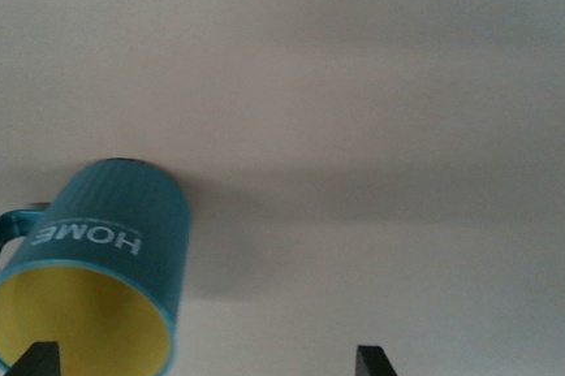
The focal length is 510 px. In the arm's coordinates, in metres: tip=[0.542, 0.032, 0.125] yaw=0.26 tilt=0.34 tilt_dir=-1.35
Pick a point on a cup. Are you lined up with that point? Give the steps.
Cup: at (90, 284)
Spot straight below the gripper: (226, 179)
Error right in the picture: about -0.077 m
Error up in the picture: about -0.054 m
Picture right, in the arm's axes = (cos(yaw), sin(yaw)) = (cos(0.26), sin(0.26)) = (0.966, 0.257)
Picture up, in the arm's axes = (-sin(yaw), cos(yaw)) = (-0.257, 0.966)
Move = error right * picture right + error up * picture up = -0.077 * (0.966, 0.257) + (-0.054) * (-0.257, 0.966) = (-0.061, -0.072) m
Target = tip + move = (0.542, 0.032) + (-0.061, -0.072) = (0.481, -0.040) m
Distance to move = sqrt((-0.061)^2 + (-0.072)^2) = 0.094 m
Lined up (within 0.02 m)? 0.094 >= 0.02, so no
